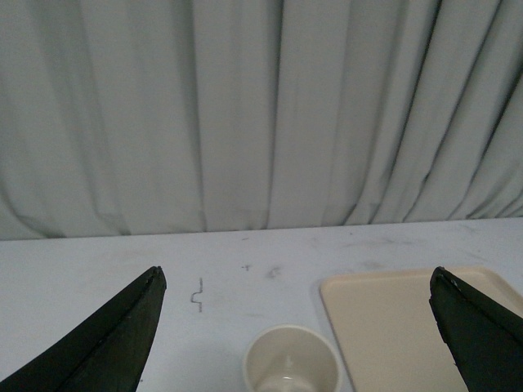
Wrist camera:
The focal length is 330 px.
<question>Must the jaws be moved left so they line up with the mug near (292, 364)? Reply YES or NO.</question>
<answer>NO</answer>
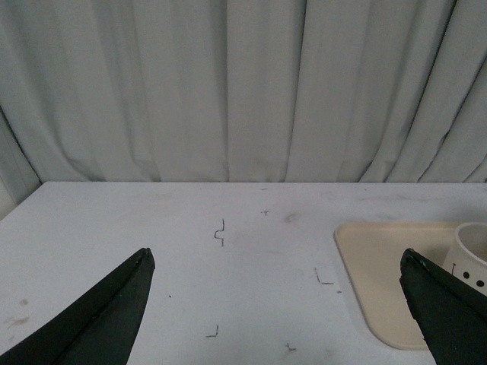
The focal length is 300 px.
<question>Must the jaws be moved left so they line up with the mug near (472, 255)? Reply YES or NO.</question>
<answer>NO</answer>
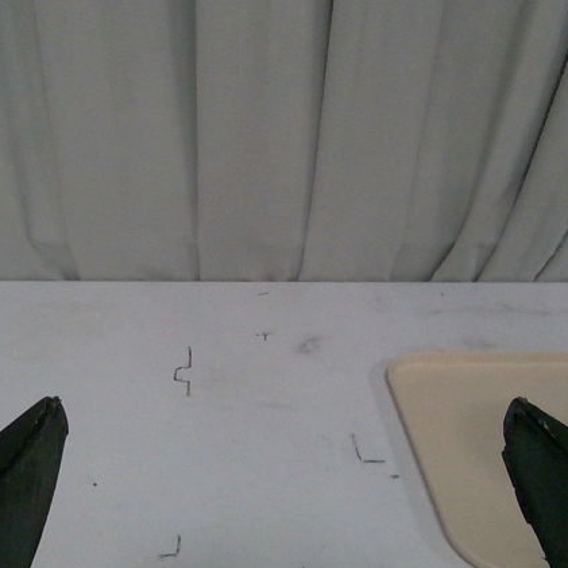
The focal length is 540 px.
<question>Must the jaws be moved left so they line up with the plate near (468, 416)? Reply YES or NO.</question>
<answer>NO</answer>
